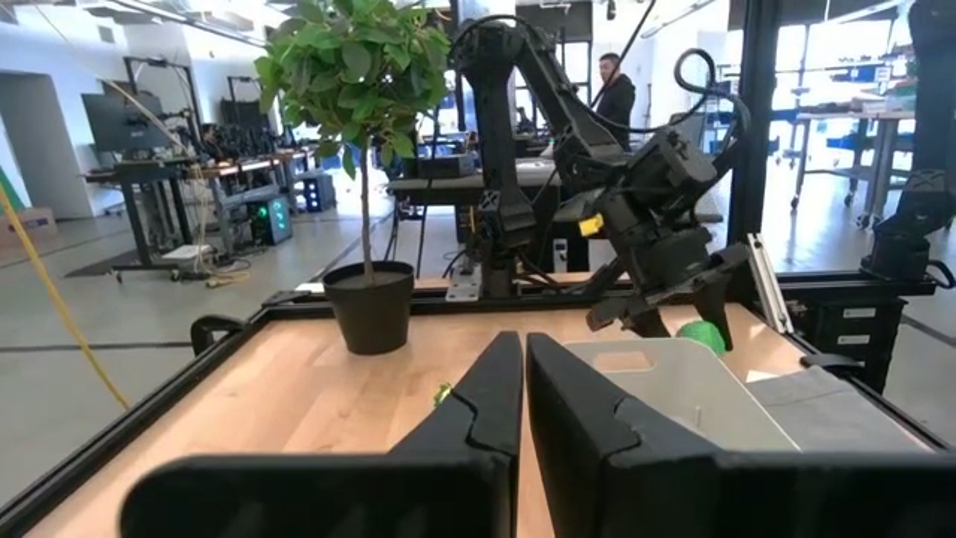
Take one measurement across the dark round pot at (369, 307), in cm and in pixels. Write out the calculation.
Actual span ≈ 9.5 cm
Edge pixels: (333, 307), (410, 307)
Span in pixels = 410 - 333 = 77 px
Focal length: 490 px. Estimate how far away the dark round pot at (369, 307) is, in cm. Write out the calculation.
Distance = focal length × actual span / span in pixels = 490 × 9.5 / 77 = 60.5 cm
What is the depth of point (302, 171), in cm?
573.6
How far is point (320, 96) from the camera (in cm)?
50.4
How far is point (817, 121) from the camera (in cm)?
418.1
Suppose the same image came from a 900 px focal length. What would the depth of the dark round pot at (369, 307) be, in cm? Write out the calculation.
Distance = focal length × actual span / span in pixels = 900 × 9.5 / 77 = 111.0 cm
